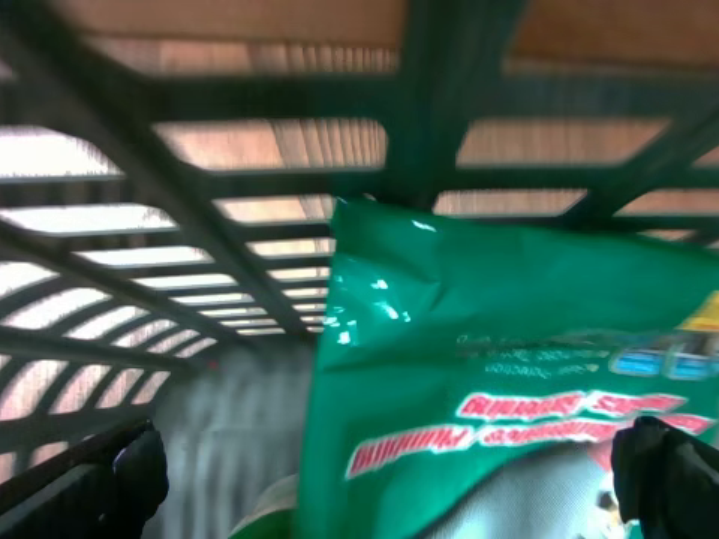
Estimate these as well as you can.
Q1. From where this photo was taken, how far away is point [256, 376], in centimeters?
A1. 24.0 cm.

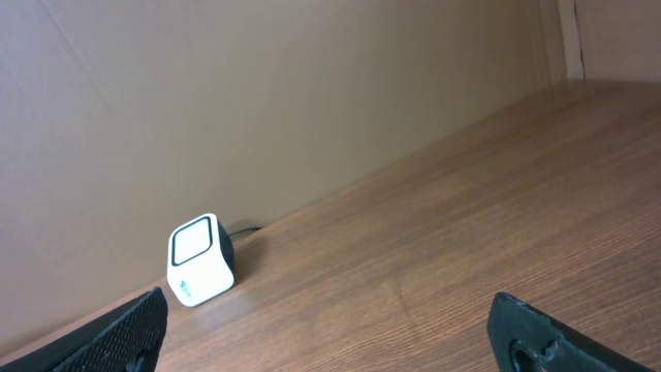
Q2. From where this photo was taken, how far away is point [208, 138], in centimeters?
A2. 57.4 cm.

